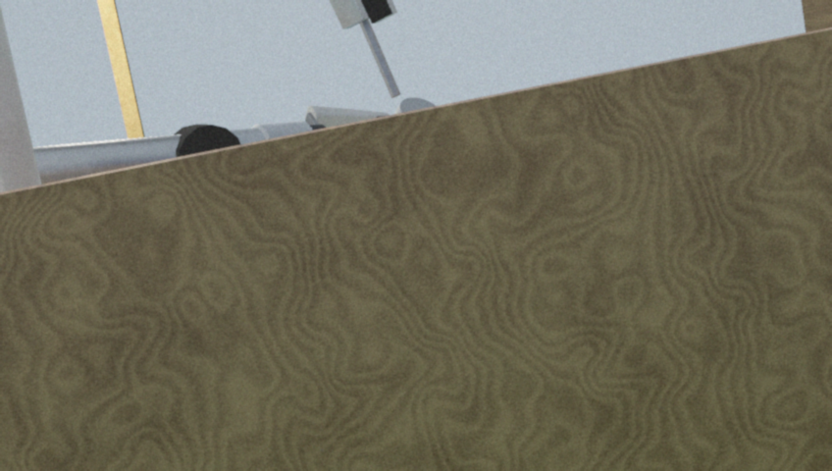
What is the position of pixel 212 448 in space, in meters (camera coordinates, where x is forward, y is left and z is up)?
(0.864, 0.131, -0.137)

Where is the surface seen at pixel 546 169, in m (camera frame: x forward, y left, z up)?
(0.875, -0.085, 0.043)

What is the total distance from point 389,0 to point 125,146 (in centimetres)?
64.7

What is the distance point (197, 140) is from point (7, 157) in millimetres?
370

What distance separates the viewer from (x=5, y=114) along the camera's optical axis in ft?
3.913

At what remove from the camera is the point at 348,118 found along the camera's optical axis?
1.731 meters

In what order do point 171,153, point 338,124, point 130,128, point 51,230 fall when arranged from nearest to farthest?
point 51,230
point 171,153
point 338,124
point 130,128

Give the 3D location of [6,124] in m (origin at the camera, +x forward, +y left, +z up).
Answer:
(1.194, 0.363, 0.099)

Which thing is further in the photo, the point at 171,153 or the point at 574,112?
the point at 171,153

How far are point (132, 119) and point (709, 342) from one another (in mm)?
2381

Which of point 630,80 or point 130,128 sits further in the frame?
point 130,128

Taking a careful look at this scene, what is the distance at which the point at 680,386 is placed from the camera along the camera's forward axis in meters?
0.909

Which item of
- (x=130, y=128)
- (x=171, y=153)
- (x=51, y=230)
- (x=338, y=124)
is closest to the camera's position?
(x=51, y=230)

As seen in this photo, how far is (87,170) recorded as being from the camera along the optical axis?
153.8 cm

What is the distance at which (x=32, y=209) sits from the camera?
0.826m

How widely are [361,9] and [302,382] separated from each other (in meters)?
0.267

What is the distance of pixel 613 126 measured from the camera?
878mm

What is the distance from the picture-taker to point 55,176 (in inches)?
60.33

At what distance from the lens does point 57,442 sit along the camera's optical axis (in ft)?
2.780

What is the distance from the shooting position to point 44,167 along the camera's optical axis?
152.9 cm

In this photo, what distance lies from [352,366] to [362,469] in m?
0.069

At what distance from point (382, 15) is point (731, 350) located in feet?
1.140
